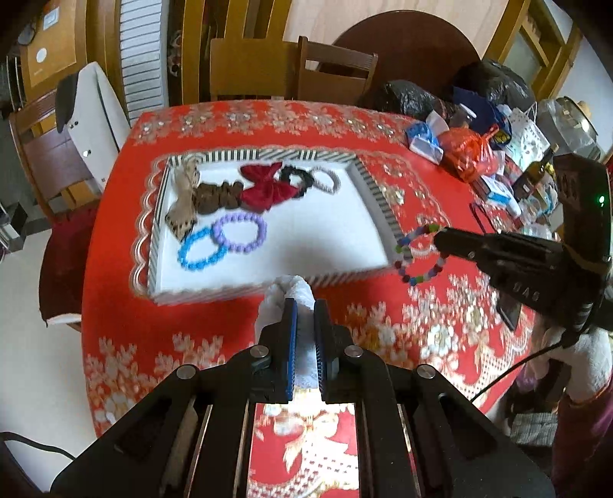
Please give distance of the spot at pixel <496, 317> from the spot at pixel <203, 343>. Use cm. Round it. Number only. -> 49
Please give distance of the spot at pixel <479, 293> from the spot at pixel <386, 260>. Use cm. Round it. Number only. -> 22
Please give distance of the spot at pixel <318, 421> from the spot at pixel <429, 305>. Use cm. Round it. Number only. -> 23
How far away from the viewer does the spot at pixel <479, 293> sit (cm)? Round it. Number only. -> 35
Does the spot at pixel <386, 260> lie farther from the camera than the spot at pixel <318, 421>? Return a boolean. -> True
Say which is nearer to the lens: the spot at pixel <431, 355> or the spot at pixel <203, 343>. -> spot at pixel <203, 343>
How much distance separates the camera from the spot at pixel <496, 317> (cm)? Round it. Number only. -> 33
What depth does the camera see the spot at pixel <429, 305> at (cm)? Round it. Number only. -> 31
